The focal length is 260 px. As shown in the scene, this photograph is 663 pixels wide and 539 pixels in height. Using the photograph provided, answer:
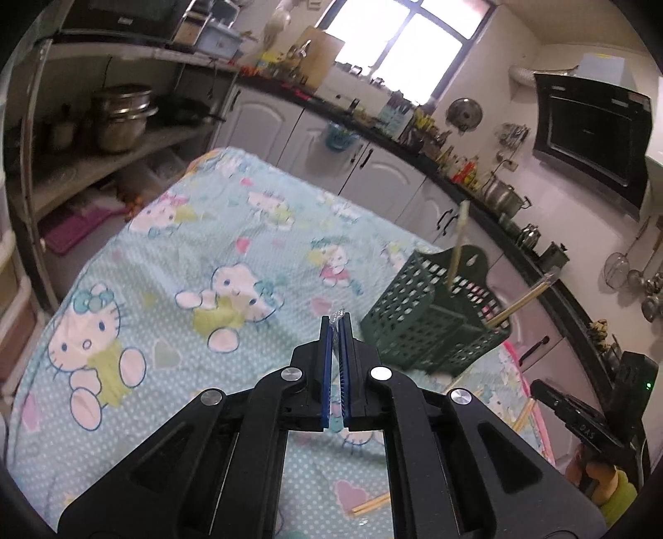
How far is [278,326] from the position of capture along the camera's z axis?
24.3 centimetres

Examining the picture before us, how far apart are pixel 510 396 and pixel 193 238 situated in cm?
58.3

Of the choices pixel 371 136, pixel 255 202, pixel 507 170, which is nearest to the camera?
pixel 255 202

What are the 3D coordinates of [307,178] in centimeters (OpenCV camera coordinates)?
(-13.5, -49.1, 140.6)

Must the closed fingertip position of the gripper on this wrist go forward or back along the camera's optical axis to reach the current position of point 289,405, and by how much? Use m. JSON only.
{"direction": "back", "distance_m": 0.063}

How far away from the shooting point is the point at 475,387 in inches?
12.85

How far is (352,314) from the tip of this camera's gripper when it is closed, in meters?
0.197

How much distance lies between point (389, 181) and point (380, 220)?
0.871m

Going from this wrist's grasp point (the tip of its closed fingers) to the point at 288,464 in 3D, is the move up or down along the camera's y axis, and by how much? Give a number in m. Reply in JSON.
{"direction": "down", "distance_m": 0.118}

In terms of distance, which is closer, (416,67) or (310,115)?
(310,115)

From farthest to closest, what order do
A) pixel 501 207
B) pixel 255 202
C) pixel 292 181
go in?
pixel 501 207, pixel 292 181, pixel 255 202

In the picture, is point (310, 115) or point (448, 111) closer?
point (310, 115)

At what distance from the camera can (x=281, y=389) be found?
0.069 m

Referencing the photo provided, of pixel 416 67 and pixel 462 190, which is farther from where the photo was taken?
pixel 416 67

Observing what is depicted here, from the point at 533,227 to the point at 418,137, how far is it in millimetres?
1092

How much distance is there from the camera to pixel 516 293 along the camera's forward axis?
2.109 ft

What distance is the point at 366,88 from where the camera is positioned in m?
1.529

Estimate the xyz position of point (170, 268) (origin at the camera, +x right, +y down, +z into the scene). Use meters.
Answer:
(-0.169, 0.004, 0.233)

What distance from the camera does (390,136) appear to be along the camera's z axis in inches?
66.37

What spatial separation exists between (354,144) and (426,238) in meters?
0.632

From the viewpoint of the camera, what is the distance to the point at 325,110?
1174mm

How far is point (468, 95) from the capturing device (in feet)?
4.903

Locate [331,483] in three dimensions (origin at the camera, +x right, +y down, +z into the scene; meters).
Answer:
(0.001, 0.175, 0.150)

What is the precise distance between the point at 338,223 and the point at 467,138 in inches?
72.75

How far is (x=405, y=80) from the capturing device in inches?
61.10

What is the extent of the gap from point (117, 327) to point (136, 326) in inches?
0.75

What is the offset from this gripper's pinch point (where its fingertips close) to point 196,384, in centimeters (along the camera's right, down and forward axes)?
(-10.6, 5.9, 3.6)
